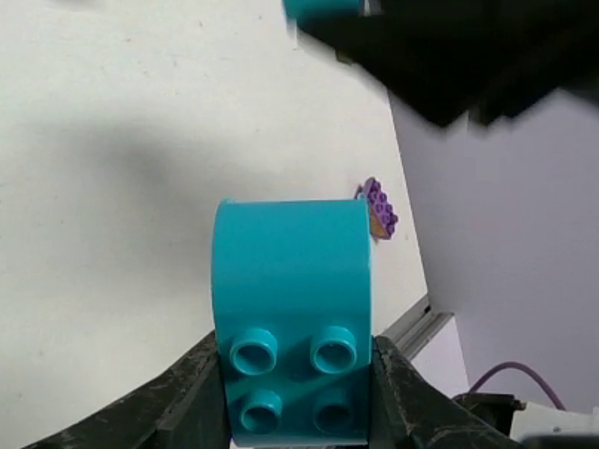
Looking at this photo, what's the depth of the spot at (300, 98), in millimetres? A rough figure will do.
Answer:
550 millimeters.
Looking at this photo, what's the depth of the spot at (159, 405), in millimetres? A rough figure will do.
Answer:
94 millimeters.
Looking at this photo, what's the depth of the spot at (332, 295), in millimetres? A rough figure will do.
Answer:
117 millimeters.
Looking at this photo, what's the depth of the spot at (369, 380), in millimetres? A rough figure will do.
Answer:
124 millimeters.
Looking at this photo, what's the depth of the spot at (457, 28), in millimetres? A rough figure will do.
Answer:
226 millimeters.
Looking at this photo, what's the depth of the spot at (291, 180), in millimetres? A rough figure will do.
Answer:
519 millimeters.
